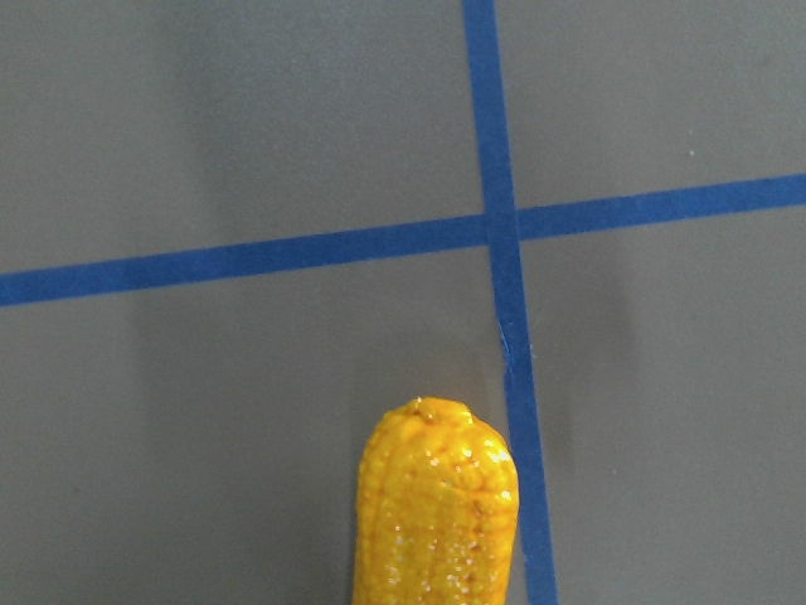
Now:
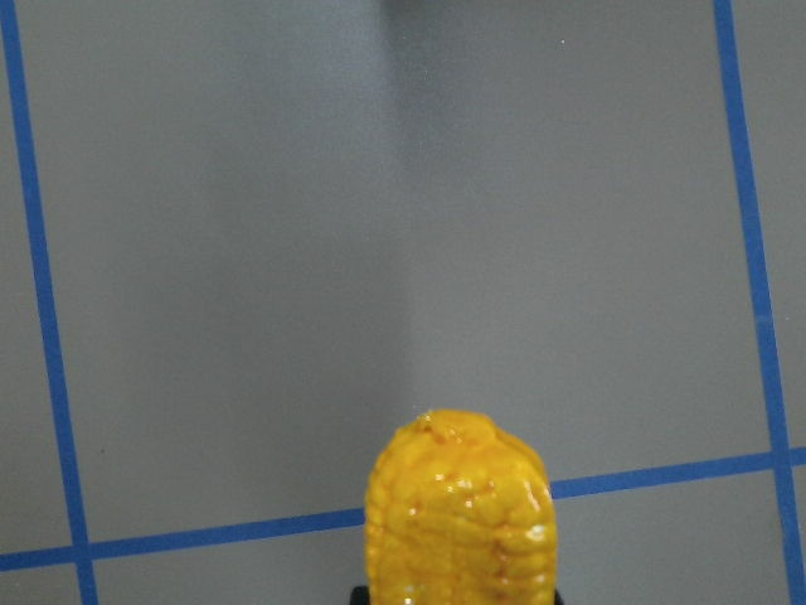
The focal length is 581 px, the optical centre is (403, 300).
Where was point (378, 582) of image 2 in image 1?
moved
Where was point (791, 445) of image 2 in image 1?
[528, 209]
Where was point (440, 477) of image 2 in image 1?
moved
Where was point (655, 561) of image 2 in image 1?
[289, 412]
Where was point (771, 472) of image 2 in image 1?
[493, 255]
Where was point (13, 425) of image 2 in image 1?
out of view
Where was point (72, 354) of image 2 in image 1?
out of view
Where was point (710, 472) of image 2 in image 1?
[387, 253]
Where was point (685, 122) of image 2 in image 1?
out of view
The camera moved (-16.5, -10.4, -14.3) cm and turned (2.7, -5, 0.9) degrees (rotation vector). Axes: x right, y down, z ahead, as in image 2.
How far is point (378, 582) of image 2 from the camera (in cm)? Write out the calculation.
Same point in image 1: it moved, so can't triangulate
Depth by eye ≈ 14.0 cm
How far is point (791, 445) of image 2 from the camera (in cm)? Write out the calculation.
Same point in image 1: (528, 209)
Lens distortion: small
Without the rotation = (528, 209) rotated by (-2.7, 5, -0.9) degrees = (580, 233)
Disparity in y = 233 - 445 = -212 px
Pixels from centre = 233 - 300 = -67 px
Depth = (focal length * move down - pixels from centre * move ahead) / disparity = (581 * (-10.4) - (-67) * (-14.3)) / (-212) = (-6042.4 - 958.1) / (-212) = -7000.5 / (-212) = 33.0 cm
